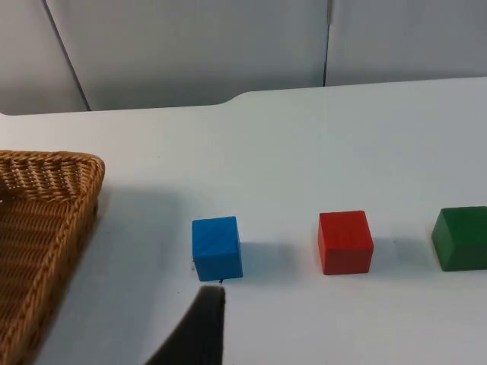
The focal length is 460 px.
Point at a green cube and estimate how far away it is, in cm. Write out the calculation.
Pixel: (460, 239)
Edges: (459, 207), (459, 271)
Span in the image = 271 - 207 = 64 px
Real span: about 6.5 cm
Distance from the camera = focal length * real span / span in the image = 460 * 6.5 / 64 = 46.7 cm
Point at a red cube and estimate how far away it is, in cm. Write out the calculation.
Pixel: (345, 242)
Edges: (343, 211), (347, 273)
Span in the image = sqrt((347 - 343)^2 + (273 - 211)^2) = 62 px
Real span: about 6.5 cm
Distance from the camera = focal length * real span / span in the image = 460 * 6.5 / 62 = 48.2 cm
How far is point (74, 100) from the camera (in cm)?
77.2
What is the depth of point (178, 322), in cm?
46.6
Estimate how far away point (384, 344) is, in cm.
43.6
